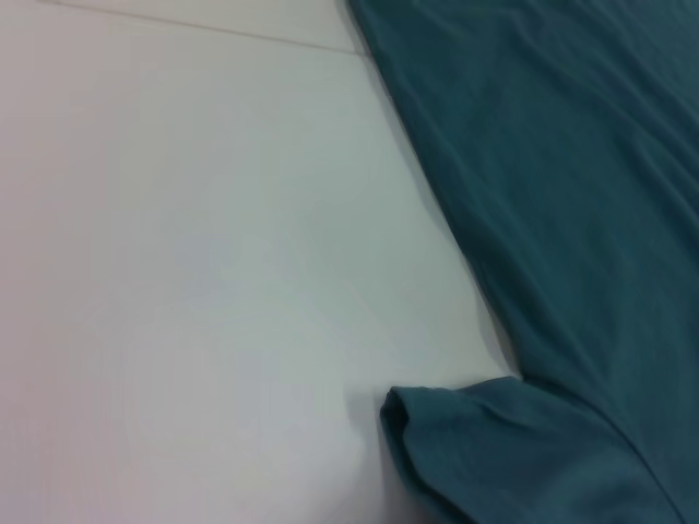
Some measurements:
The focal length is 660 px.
hey which is further back, the spot at pixel (203, 186) or the sleeve hem @ (437, 419) the spot at pixel (203, 186)
Compute the depth of the spot at pixel (365, 308) in camera coordinates. around 28.7cm
Pick the nearer of the spot at pixel (560, 395) and the spot at pixel (98, 36). the spot at pixel (560, 395)
Say which is nearer to the lens: the spot at pixel (472, 159) or the spot at pixel (304, 377). the spot at pixel (304, 377)
